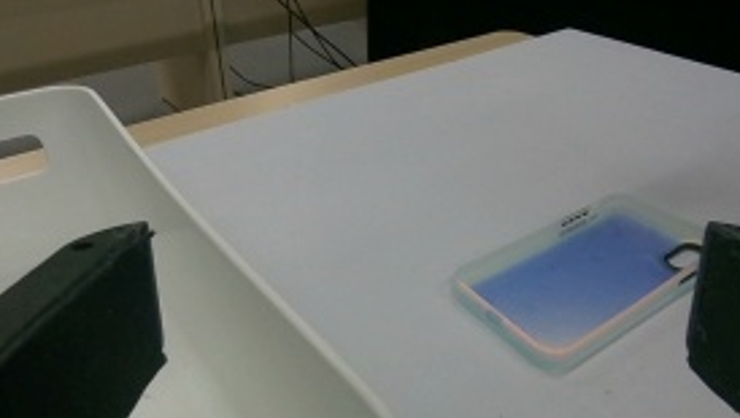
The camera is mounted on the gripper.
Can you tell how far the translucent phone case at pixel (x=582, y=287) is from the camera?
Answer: 12.2 inches
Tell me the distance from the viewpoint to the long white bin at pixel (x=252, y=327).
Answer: 7.3 inches
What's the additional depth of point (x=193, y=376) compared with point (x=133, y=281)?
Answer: 6.7 inches
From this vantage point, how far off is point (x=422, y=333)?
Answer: 11.1 inches
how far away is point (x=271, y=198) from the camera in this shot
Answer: 15.1 inches
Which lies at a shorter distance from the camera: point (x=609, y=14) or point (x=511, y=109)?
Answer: Point (x=511, y=109)
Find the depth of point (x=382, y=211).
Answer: 14.6 inches
